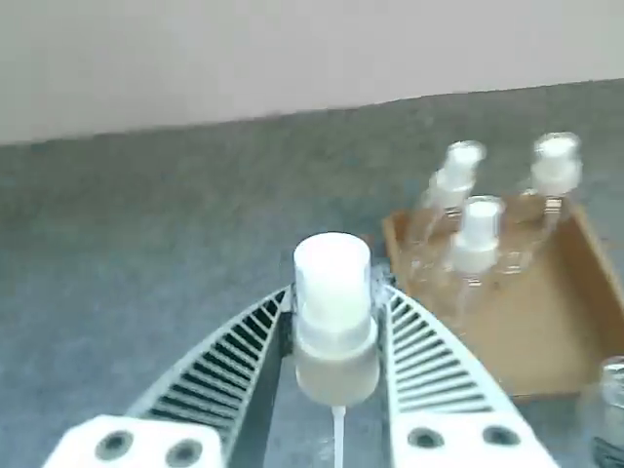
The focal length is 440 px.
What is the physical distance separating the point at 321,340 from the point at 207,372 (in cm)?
3.3

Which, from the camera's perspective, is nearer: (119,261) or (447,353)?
(447,353)

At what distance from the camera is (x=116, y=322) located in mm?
371

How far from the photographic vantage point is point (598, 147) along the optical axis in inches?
16.65

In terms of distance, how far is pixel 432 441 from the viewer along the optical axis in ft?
0.250

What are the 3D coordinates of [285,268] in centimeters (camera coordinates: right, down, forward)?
(-2.3, 3.2, 38.5)

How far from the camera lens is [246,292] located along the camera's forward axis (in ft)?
1.232

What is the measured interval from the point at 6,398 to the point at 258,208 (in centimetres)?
25.5

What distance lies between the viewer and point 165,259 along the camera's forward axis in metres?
0.399

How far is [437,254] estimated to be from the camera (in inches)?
14.77

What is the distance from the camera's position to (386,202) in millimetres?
411

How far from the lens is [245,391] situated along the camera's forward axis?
0.091m

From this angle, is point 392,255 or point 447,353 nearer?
point 447,353

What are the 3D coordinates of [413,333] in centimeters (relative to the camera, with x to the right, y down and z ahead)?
(2.4, 2.4, 10.5)

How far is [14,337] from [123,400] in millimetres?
119

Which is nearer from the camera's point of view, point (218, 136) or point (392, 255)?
point (392, 255)

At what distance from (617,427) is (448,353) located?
0.145 metres

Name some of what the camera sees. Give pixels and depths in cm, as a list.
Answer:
- box floor (546, 332): 33.5 cm
